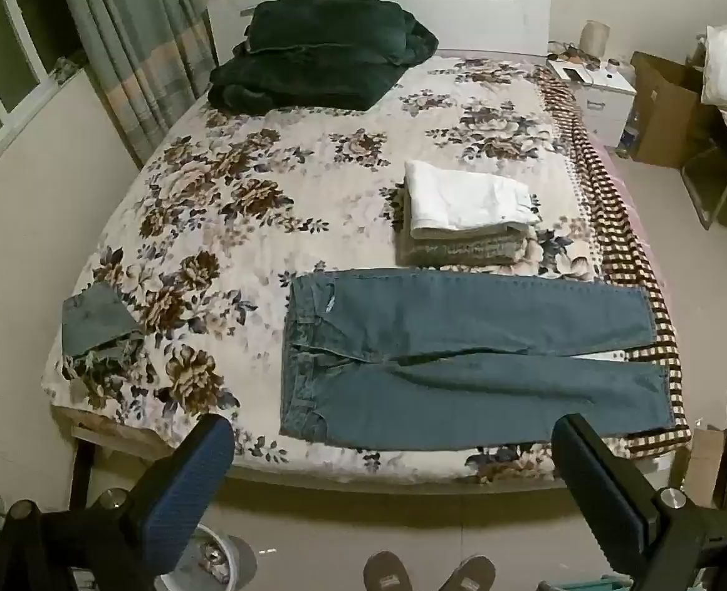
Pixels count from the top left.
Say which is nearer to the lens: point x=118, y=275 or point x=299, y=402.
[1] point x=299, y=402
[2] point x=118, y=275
[1] point x=299, y=402

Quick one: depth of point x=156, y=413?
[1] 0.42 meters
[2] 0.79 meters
[2] 0.79 meters

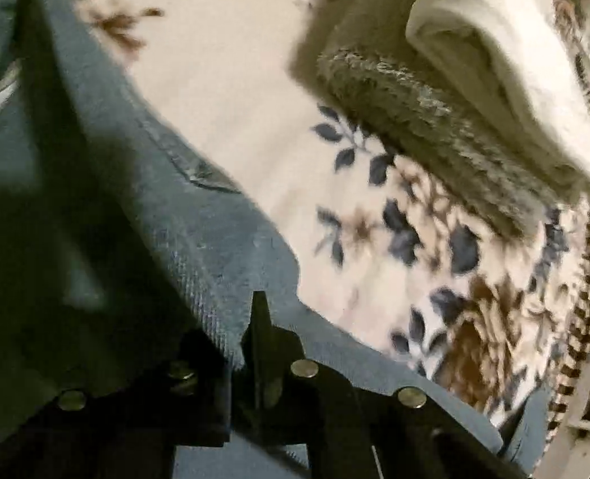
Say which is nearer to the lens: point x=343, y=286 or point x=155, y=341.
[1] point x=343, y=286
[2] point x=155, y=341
[2] point x=155, y=341

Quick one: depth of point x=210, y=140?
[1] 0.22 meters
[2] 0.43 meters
[1] 0.22 meters

